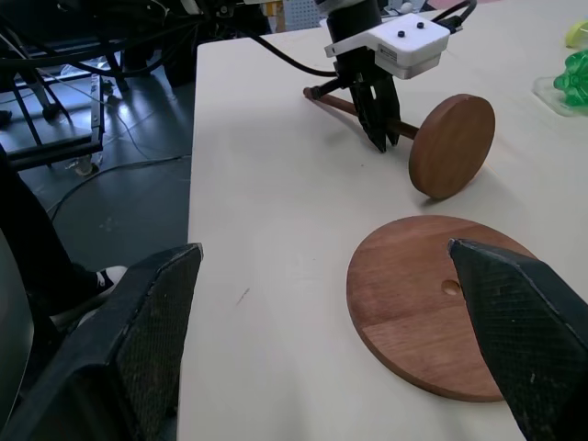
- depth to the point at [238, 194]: 33.6 cm
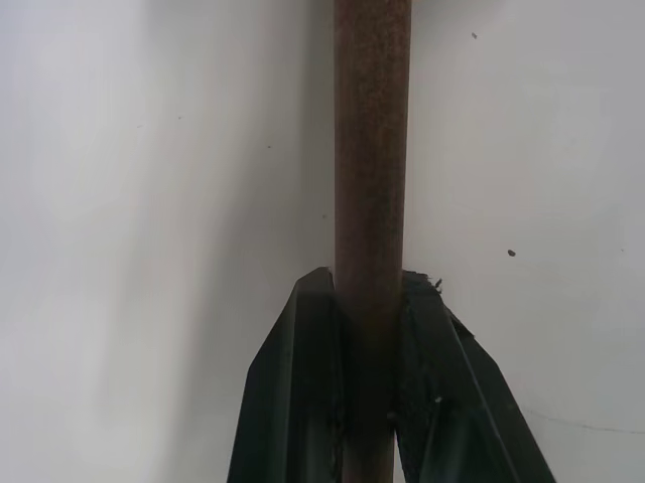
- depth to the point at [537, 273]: 10.0 cm
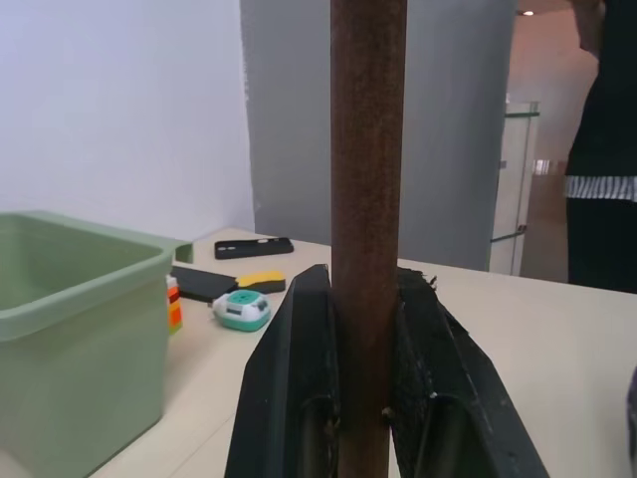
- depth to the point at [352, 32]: 6.2 cm
